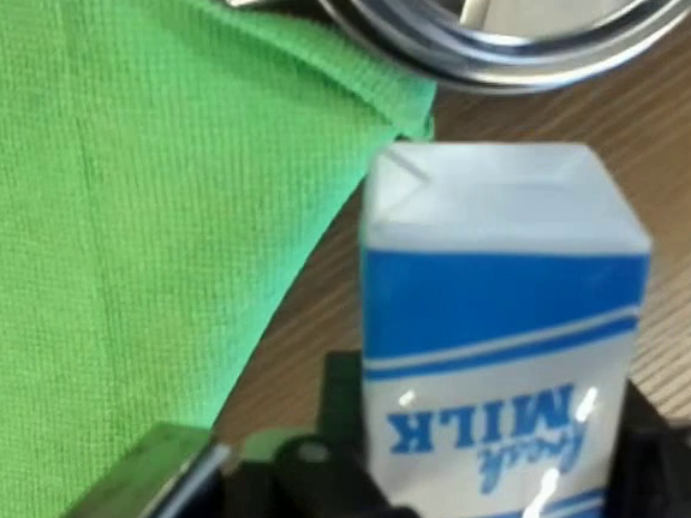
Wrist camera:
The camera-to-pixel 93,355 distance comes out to 23.0 cm.
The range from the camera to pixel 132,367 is 23.1 cm.
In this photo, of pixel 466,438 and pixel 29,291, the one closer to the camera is pixel 466,438.
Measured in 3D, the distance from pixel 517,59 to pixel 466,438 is 10.3 cm.
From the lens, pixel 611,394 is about 13.0 cm away.
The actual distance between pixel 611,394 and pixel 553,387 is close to 0.9 cm.
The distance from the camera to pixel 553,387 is 12.8 cm.
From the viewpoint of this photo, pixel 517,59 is 20.2 cm away.
